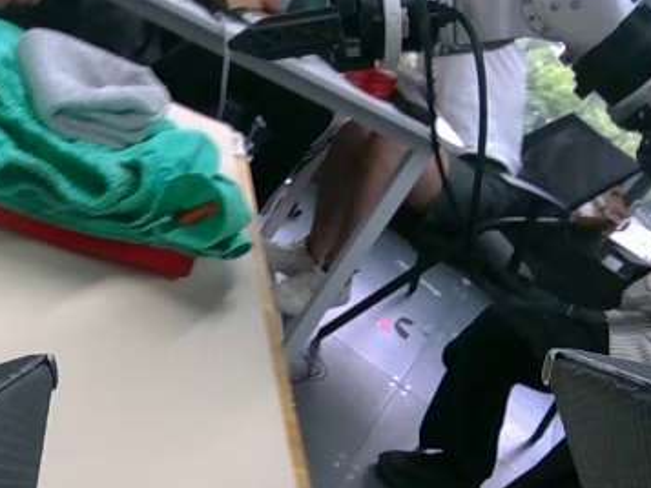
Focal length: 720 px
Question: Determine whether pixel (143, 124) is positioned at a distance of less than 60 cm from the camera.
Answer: Yes.

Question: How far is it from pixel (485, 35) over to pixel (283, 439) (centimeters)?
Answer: 29.4 cm.

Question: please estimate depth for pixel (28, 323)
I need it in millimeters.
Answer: 335 mm.

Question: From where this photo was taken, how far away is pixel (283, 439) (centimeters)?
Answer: 36.3 cm.

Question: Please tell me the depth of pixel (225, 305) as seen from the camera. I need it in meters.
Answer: 0.444 m.

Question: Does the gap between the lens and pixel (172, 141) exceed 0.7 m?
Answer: No.

